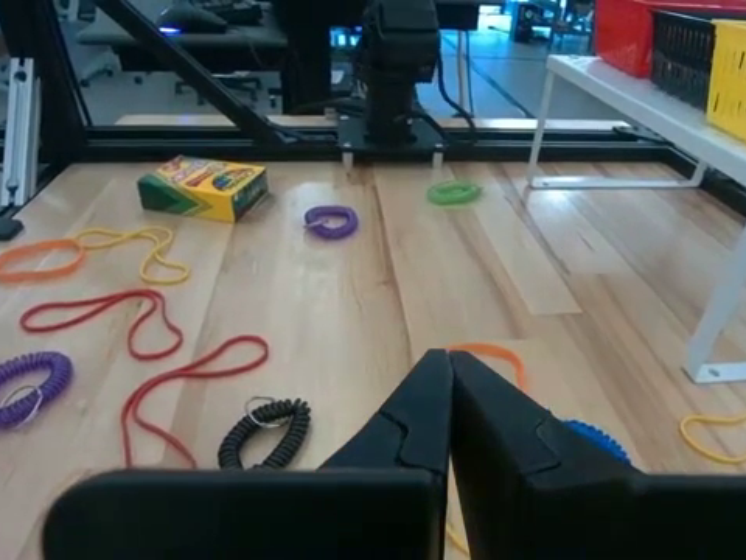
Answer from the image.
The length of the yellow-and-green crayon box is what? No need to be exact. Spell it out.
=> eleven centimetres
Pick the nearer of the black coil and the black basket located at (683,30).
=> the black coil
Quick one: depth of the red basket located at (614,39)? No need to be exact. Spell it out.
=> forty-four centimetres
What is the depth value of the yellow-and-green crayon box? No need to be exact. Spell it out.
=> forty-six centimetres
